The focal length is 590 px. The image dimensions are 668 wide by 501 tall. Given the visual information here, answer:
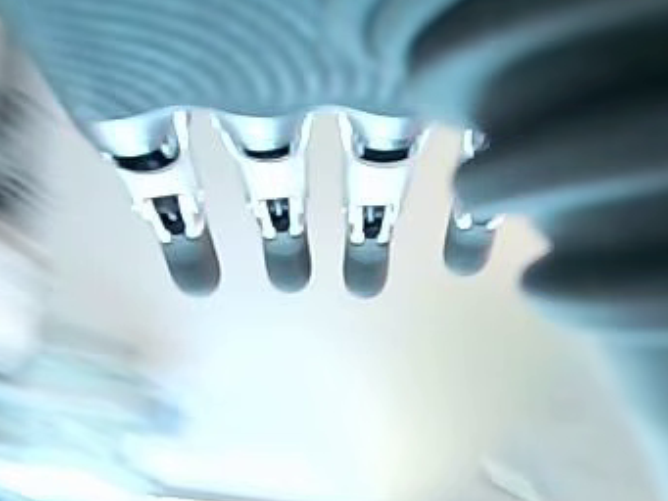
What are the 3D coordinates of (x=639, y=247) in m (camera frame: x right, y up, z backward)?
(0.041, 0.000, -0.082)

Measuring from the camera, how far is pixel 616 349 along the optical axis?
92mm

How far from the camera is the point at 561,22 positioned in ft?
0.209

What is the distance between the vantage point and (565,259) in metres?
0.090

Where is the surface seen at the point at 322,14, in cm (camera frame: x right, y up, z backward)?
(-0.1, 2.4, -6.7)

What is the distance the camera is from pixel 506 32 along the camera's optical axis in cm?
6.5

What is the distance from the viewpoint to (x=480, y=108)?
0.079 m

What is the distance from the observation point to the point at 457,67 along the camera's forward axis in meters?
0.068

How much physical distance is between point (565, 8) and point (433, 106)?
19mm

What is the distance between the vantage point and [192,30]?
0.232ft

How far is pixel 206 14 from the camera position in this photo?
0.227 ft

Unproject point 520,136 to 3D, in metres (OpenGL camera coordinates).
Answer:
(0.023, 0.014, -0.077)

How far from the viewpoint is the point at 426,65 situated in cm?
6.8
